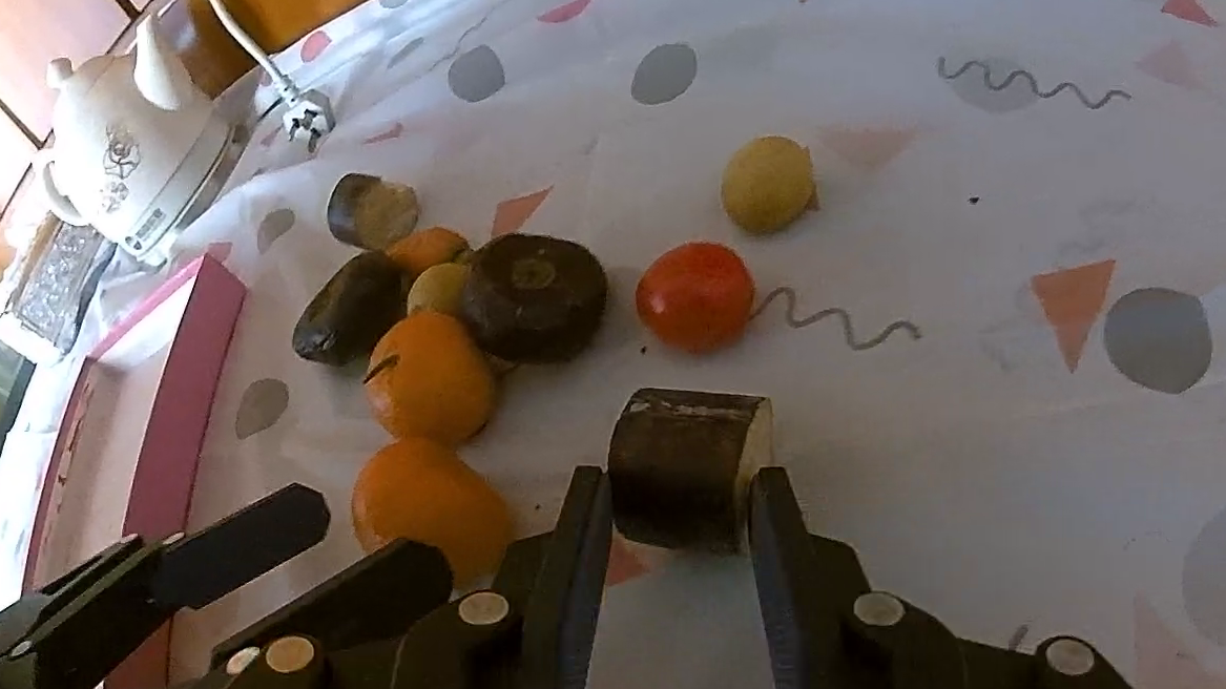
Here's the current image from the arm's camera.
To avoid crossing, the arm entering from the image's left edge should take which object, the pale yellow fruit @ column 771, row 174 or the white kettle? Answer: the white kettle
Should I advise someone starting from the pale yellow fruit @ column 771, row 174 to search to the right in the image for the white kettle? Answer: no
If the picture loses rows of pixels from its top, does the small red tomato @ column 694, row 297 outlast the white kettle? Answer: yes
